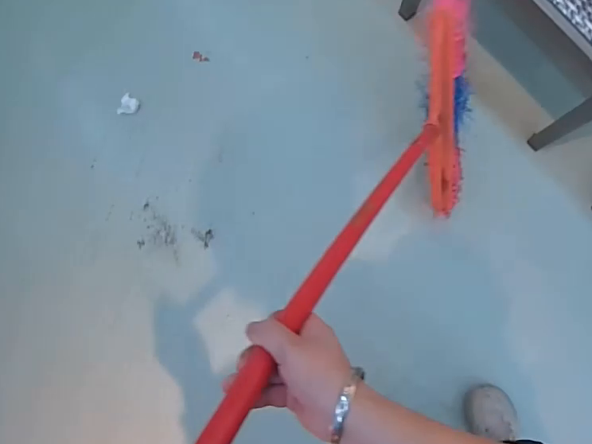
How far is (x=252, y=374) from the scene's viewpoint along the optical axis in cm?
32.8

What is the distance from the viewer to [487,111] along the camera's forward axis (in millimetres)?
960

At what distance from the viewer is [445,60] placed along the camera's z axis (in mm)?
693

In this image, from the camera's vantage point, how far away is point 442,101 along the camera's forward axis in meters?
0.716

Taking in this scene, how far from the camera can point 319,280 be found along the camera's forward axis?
0.416 meters

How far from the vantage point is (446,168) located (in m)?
0.803

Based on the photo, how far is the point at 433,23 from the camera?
2.271 feet

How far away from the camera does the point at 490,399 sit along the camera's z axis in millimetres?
854

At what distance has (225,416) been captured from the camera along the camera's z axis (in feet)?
0.989
